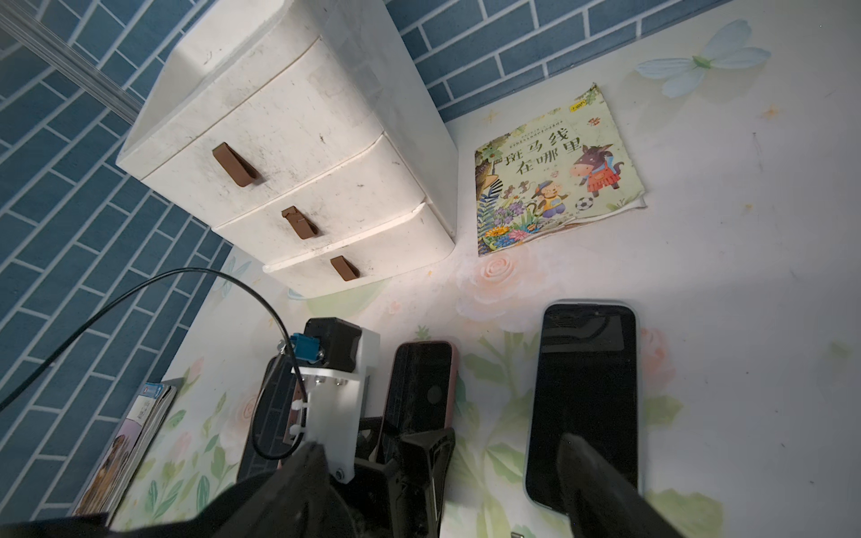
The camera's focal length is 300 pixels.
Q: To get my fingers lined up with the phone at <587, 379>, which way and how far do I move sideways? Report lengths in m. Leave out the unit. Positive means right.
A: 0.118
Q: the depth at the phone at <587, 379>? Report lengths in m. Leave out the unit.
A: 0.236
